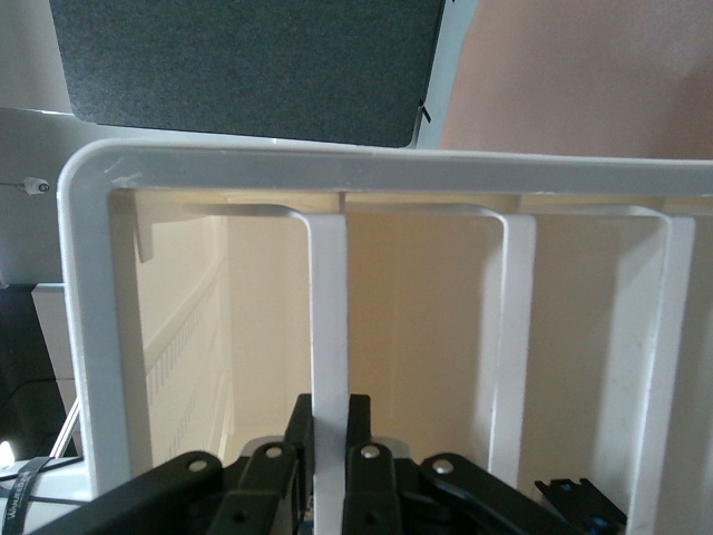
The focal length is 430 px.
farther from camera: pixel (412, 497) or pixel (642, 422)?
pixel (642, 422)

For the log: distance between pixel (269, 474) and pixel (580, 420)? Measure in cm.
16.5

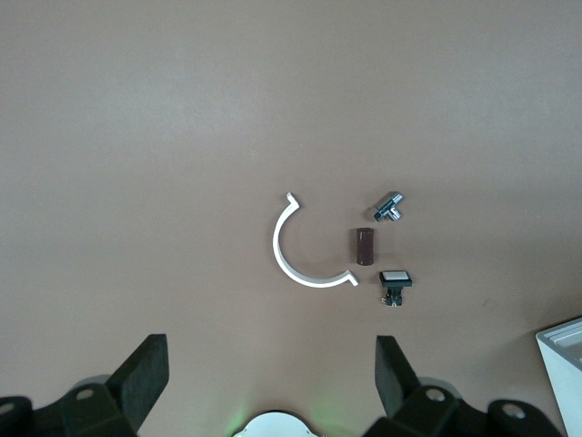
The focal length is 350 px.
farther from camera: pixel (308, 381) or pixel (223, 116)?
pixel (308, 381)

For the log: distance between pixel (296, 244) and pixel (294, 268)? Measure in cm.
4.5

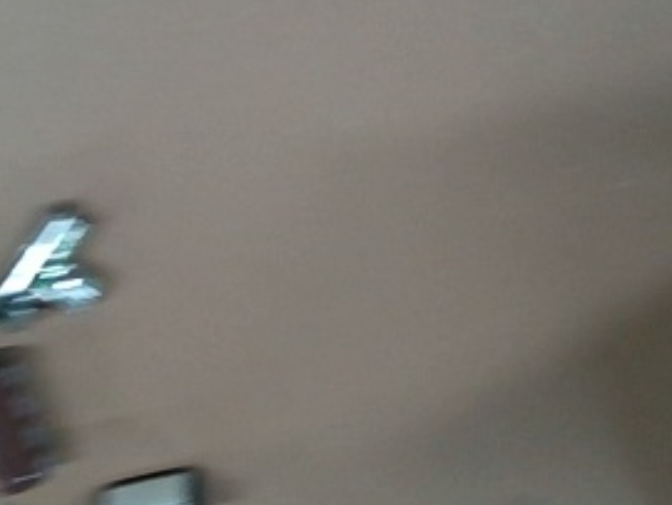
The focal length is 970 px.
farther from camera: pixel (215, 43) or pixel (561, 319)?
pixel (561, 319)

For the log: distance between pixel (225, 43) and pixel (197, 103)? Measure in cm.
2.8

